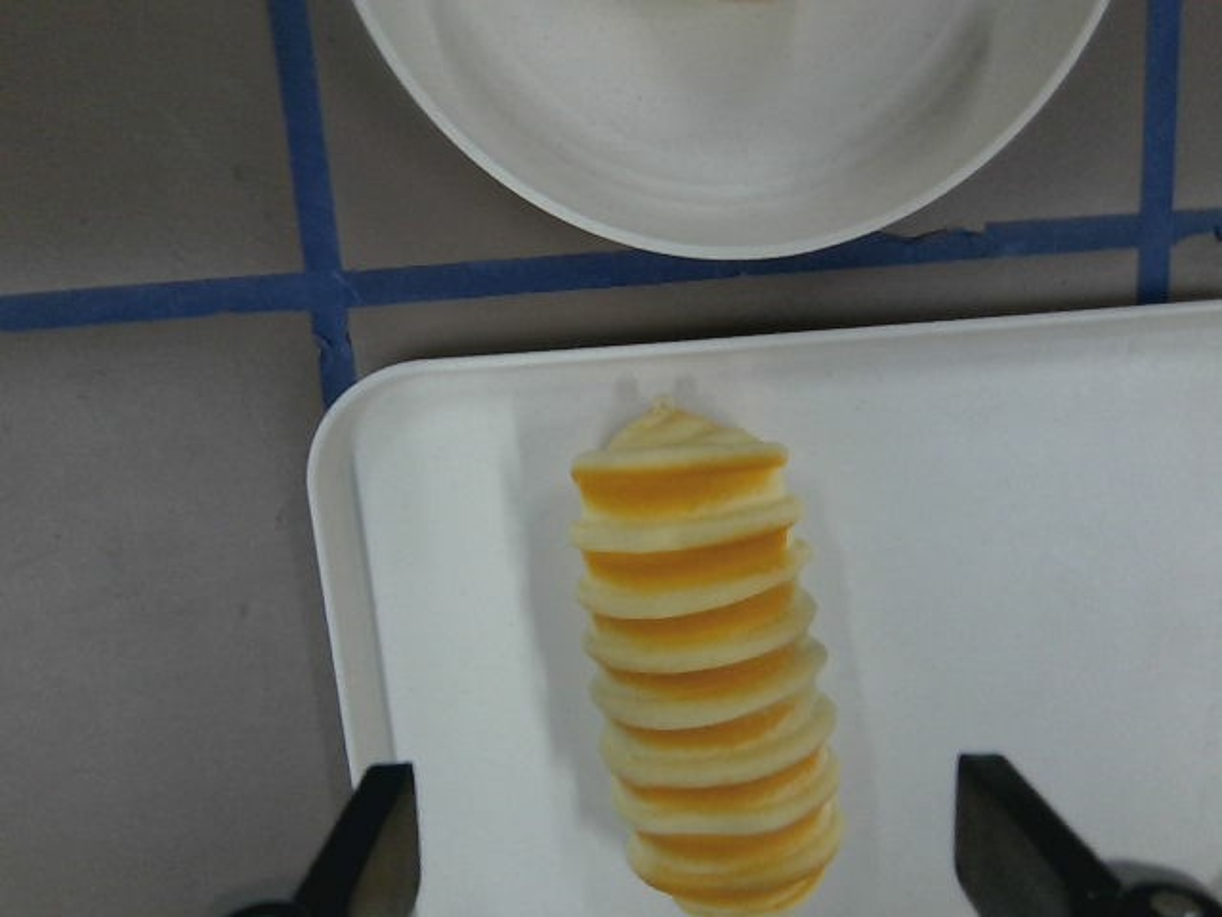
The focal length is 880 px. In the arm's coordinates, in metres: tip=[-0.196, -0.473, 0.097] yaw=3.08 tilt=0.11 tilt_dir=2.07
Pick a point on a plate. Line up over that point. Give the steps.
Plate: at (701, 128)
Going straight down, the gripper lands at: (645, 631)
Error right in the image: about 0.020 m
Error up in the image: about 0.130 m
Image right, in the arm's axes = (cos(yaw), sin(yaw)) = (cos(3.08), sin(3.08)) = (-0.998, 0.062)
Image up, in the arm's axes = (-sin(yaw), cos(yaw)) = (-0.062, -0.998)
Move = error right * image right + error up * image up = 0.020 * (-0.998, 0.062) + 0.130 * (-0.062, -0.998) = (-0.028, -0.129) m
Goal = tip + move = (-0.196, -0.473) + (-0.028, -0.129) = (-0.224, -0.602) m
Length of the move = sqrt((-0.028)^2 + (-0.129)^2) = 0.132 m
Lined up already (within 0.02 m)? 0.132 >= 0.02, so no
